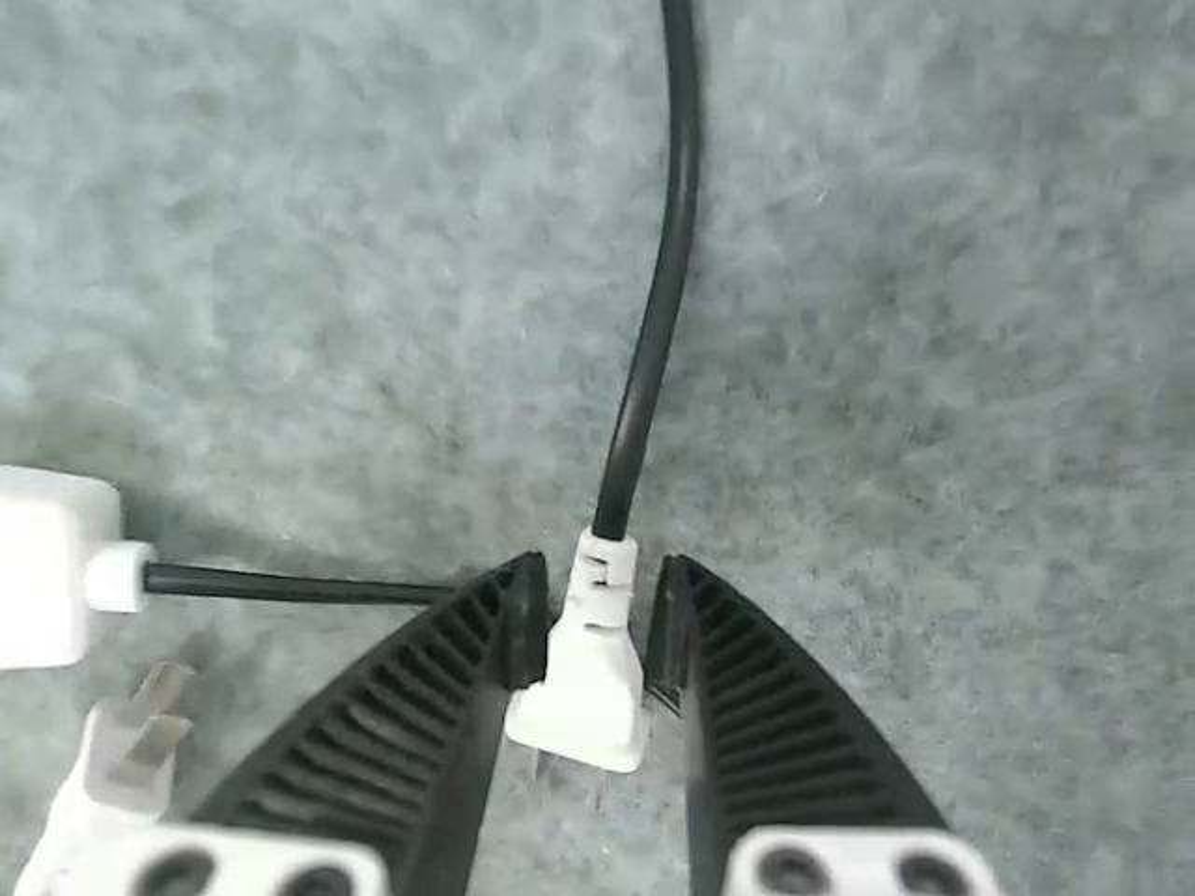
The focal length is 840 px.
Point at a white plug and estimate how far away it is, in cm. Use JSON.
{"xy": [583, 697], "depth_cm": 13.2}
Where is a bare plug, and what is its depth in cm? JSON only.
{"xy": [112, 766], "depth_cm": 13.8}
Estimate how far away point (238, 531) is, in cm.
14.6
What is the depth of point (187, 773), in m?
0.15
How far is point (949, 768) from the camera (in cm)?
15.2
